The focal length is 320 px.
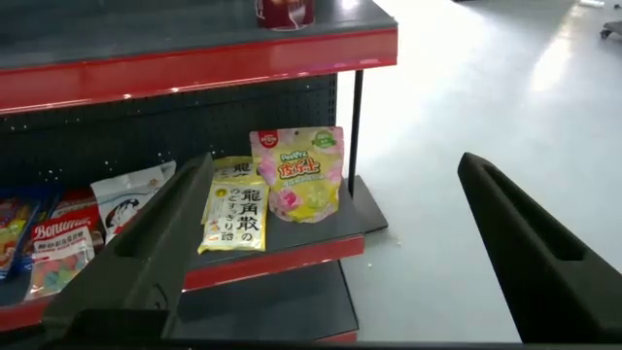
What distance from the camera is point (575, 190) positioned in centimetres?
148.7

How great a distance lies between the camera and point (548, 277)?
7.6 cm

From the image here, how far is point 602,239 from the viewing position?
4.309 feet

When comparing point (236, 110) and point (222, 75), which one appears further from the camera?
point (236, 110)

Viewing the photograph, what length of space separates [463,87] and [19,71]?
7.048 feet

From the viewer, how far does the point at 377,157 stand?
1.61m

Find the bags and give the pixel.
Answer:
[295,175]

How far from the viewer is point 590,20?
2648 millimetres

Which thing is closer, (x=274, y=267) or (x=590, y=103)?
(x=274, y=267)

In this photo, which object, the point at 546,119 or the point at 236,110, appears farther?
the point at 546,119

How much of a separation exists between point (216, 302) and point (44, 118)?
2.159ft

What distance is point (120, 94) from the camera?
320 mm

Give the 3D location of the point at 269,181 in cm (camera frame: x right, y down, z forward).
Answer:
(-8.6, 1.0, 63.5)

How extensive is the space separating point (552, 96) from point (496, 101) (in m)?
0.36

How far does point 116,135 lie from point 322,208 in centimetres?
49.1

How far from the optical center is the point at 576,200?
4.739ft

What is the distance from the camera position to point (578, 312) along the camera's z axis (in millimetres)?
67

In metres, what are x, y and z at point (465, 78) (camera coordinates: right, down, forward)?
(0.979, -0.636, 2.080)
